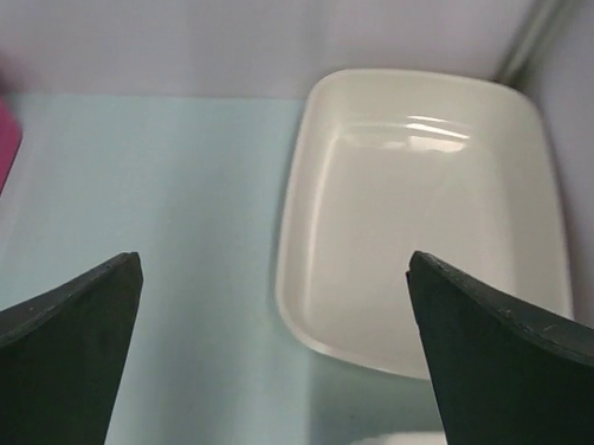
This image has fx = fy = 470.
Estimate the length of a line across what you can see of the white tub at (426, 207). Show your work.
Real span ≈ 29.3 cm
Opposite edges: (282, 215), (564, 236)
Apparent span = √((564 − 282)² + (236 − 215)²) = 283 px
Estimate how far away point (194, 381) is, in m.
0.490
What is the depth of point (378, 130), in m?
0.619
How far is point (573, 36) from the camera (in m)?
0.485
